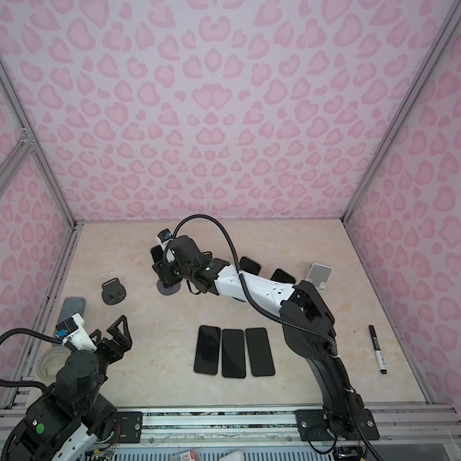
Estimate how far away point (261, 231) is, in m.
1.204
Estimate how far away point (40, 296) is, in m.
1.037
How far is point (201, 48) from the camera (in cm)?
79.3
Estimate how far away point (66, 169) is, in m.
1.059
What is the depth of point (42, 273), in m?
1.055
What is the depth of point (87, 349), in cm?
54.3
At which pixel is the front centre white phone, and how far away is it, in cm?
(261, 362), 84.8 cm
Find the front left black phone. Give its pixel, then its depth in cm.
(234, 338), 89.5 cm
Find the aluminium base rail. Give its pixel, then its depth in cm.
(185, 426), 76.3 cm
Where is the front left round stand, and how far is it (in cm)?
(113, 293), 96.1 cm
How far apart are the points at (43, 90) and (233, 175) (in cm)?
67.6
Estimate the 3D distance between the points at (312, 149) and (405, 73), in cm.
30.9
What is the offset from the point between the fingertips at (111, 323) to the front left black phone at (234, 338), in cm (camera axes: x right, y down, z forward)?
33.5, 9.3, 17.0
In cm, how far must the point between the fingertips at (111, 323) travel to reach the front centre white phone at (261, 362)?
45.0
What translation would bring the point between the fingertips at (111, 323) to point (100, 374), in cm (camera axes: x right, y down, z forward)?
1.6, 6.9, -13.3
